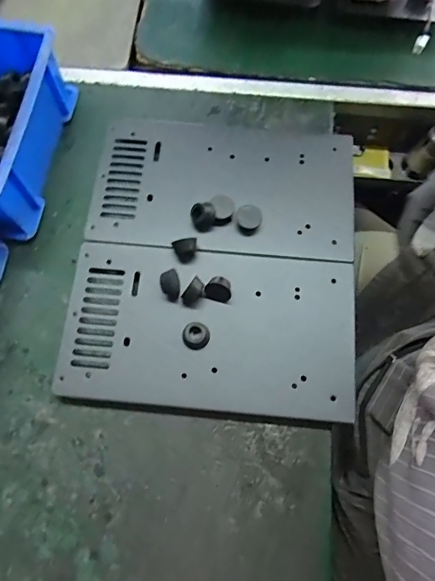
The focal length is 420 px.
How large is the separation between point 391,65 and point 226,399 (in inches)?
16.53

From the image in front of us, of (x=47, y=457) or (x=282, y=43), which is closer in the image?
(x=47, y=457)

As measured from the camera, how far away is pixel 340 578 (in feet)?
1.46

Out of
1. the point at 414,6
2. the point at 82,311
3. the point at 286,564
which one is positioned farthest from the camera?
the point at 414,6

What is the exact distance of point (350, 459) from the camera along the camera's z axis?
1.430 feet

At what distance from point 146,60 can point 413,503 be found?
52.2cm

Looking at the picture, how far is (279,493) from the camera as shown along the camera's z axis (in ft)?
1.17

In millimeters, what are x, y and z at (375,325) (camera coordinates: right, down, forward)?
(219, 49, 578)

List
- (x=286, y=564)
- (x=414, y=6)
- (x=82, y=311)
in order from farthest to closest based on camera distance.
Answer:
1. (x=414, y=6)
2. (x=82, y=311)
3. (x=286, y=564)

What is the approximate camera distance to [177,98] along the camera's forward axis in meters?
0.48

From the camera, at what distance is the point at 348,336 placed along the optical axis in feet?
1.26

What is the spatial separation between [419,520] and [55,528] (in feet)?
0.92

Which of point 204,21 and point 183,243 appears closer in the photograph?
point 183,243

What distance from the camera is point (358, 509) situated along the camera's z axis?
424mm

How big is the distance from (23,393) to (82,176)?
229 mm

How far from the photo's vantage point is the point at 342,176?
447 millimetres

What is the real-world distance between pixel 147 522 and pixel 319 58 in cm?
53.2

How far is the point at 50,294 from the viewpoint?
1.350 feet

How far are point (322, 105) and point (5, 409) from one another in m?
0.47

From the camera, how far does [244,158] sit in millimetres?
440

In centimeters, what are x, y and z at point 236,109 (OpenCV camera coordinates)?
(2.2, -20.9, 48.2)

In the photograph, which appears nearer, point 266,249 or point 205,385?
point 205,385

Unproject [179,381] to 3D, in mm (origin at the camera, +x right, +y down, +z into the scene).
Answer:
(-34, 81, 371)
